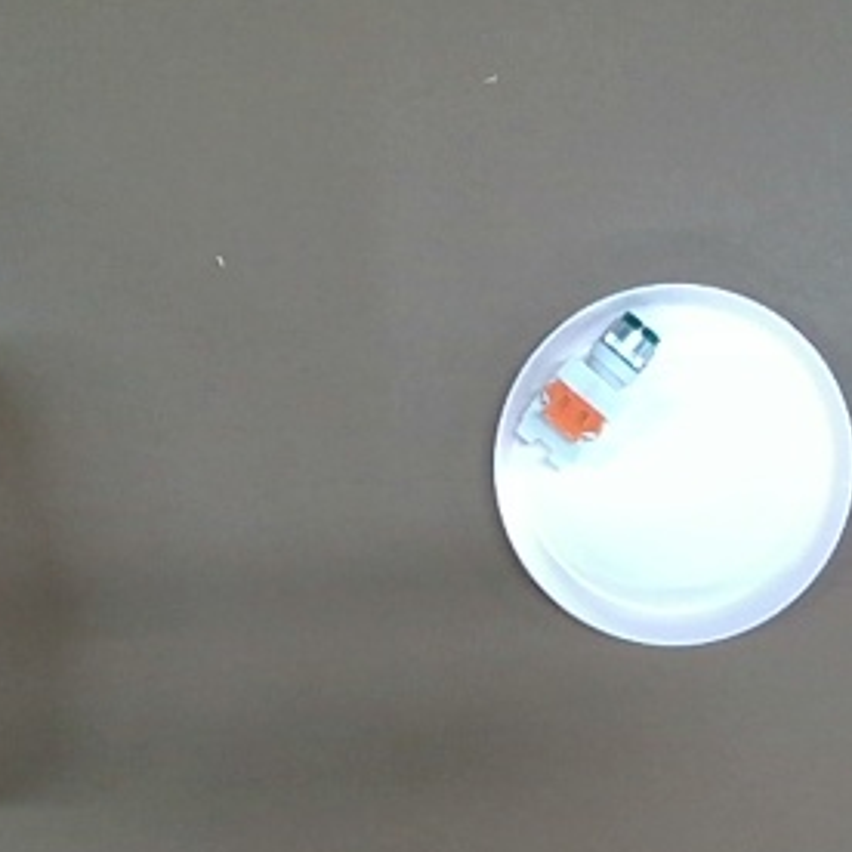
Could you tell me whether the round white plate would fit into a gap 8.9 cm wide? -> no
